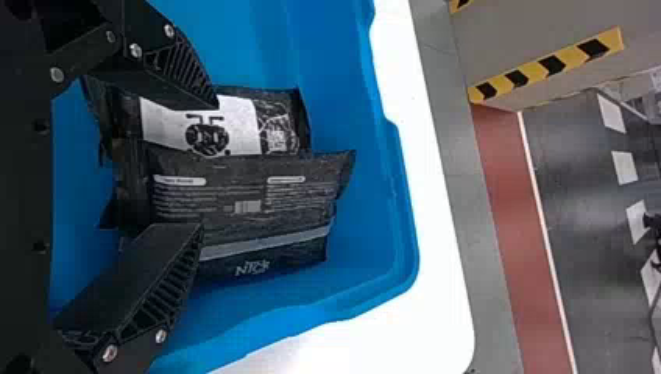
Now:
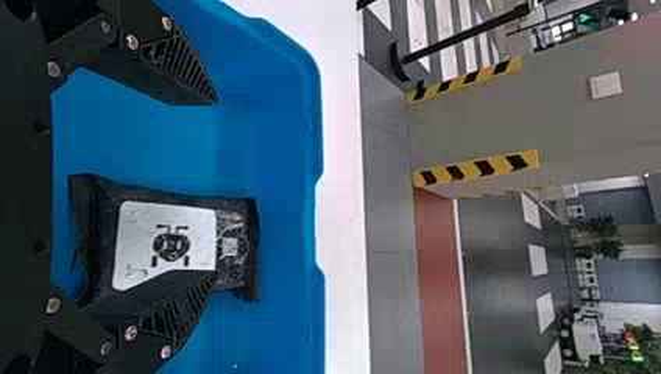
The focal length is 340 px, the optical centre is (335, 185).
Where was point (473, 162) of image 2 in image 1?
[537, 62]
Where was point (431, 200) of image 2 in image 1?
[492, 116]
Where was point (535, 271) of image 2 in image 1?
[622, 180]
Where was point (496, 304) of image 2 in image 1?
[579, 218]
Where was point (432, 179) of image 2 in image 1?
[491, 92]
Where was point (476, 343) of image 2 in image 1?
[560, 259]
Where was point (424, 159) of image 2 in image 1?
[479, 73]
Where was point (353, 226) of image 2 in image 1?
[417, 107]
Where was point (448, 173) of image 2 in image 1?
[509, 81]
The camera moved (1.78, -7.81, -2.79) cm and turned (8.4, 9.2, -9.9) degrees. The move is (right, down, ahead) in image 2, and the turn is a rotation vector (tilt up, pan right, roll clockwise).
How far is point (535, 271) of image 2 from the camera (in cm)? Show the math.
Match in image 1: (622, 180)
Lens distortion: small
Corrected for the turn = (622, 180) rotated by (-8.4, -9.2, 9.9) degrees = (536, 268)
Parallax in y = 268 − 271 = -3 px, too small to triangulate
Depth ≈ 606.5 cm
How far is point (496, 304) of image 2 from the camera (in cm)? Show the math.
Match in image 1: (579, 218)
Lens distortion: small
Corrected for the turn = (579, 218) rotated by (-8.4, -9.2, 9.9) degrees = (498, 299)
Parallax in y = 299 − 304 = -5 px, too small to triangulate
Depth ≈ 377.7 cm
